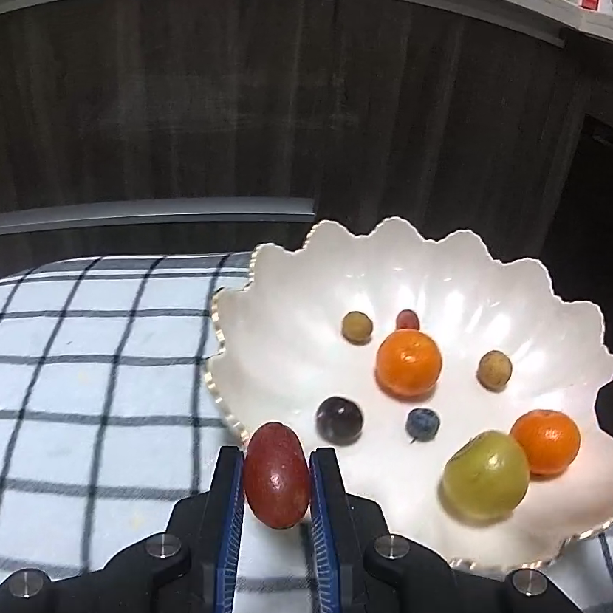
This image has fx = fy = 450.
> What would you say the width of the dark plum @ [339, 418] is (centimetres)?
2.9 centimetres or so.
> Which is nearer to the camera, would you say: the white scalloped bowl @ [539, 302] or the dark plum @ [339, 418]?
The dark plum is closer.
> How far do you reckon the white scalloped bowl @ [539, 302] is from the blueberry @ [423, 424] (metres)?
About 0.153 metres.
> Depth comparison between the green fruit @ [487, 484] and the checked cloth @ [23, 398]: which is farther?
The checked cloth is further away.
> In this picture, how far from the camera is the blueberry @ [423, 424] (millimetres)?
267 millimetres from the camera.
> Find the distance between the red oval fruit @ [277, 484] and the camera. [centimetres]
It's 10.9 centimetres away.
